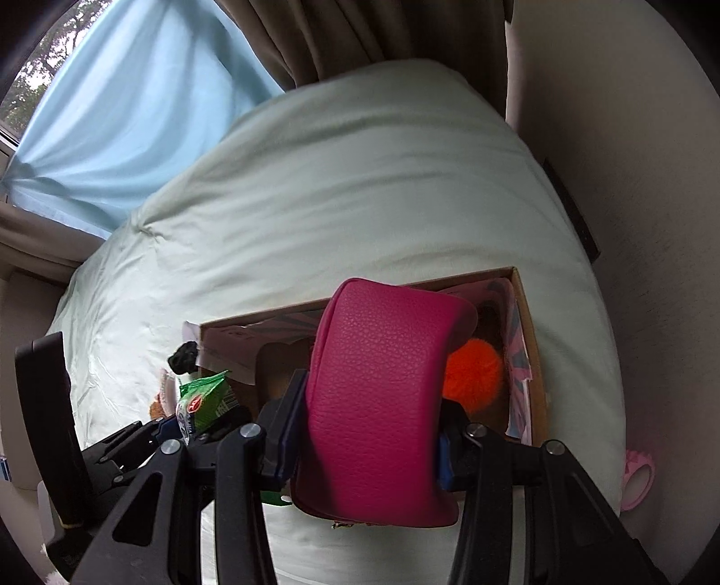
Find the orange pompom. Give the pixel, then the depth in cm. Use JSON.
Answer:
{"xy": [472, 372], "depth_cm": 21.2}

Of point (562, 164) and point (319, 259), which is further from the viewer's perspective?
point (562, 164)

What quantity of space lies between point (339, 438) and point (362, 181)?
35.3 centimetres

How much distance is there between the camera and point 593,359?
21.2 cm

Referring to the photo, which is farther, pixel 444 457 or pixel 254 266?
pixel 254 266

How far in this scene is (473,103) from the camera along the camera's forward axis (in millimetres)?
321

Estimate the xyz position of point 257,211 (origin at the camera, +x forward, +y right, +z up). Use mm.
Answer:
(412, -169, 159)

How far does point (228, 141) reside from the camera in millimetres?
437

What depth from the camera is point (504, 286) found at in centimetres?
19.6

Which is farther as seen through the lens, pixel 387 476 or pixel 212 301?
pixel 212 301

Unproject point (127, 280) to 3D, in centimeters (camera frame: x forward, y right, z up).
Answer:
(53.8, -62.1, 7.4)

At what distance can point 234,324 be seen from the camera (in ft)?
0.85

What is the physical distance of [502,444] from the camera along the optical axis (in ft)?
0.21

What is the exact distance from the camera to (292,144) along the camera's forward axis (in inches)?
16.19

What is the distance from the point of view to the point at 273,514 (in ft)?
0.96

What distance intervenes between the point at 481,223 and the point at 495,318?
0.12 m

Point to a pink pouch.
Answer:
(378, 396)

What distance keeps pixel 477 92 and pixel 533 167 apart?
19.4cm

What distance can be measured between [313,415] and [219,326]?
0.742 ft
